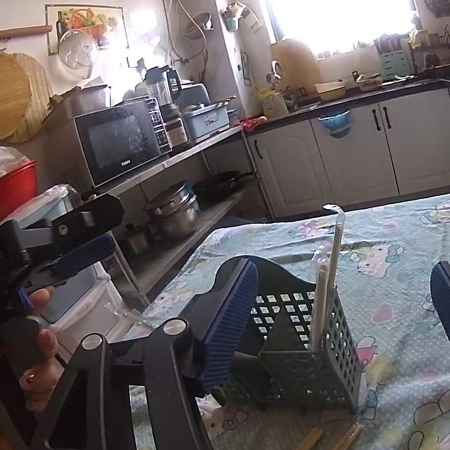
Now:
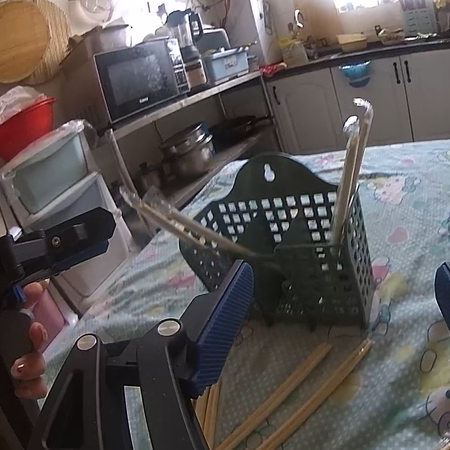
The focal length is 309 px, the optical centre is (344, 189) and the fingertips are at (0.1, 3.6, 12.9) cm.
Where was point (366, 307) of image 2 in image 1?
[353, 394]
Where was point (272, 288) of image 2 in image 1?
[262, 380]
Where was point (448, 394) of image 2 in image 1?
out of view
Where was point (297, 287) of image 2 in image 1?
[284, 383]
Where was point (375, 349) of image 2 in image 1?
[364, 433]
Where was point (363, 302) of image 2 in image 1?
[349, 391]
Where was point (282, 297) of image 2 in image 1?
[271, 388]
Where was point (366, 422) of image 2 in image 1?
out of view
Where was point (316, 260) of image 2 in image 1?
[299, 362]
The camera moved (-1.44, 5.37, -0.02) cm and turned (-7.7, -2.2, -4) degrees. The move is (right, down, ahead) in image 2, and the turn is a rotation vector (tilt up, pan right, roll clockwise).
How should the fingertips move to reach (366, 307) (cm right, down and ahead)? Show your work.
In image 1: (353, 394)
Lens distortion: too large to triangulate
Depth ≈ 27.9 cm
Right of the camera ≈ 2.1 cm
Down from the camera ≈ 11.3 cm
Offset = (right, down, depth) - fingertips = (2.1, 11.3, 27.9) - (0.1, 3.6, 12.9) = (2.0, 7.7, 15.0) cm
Between the fingers? no
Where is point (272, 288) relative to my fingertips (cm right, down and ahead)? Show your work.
In image 1: (262, 380)
Lens distortion: too large to triangulate
Depth ≈ 28.3 cm
Right of the camera ≈ -6.9 cm
Down from the camera ≈ 9.7 cm
Offset = (right, down, depth) - fingertips = (-6.9, 9.7, 28.3) - (0.1, 3.6, 12.9) = (-7.0, 6.1, 15.4) cm
Between the fingers? no
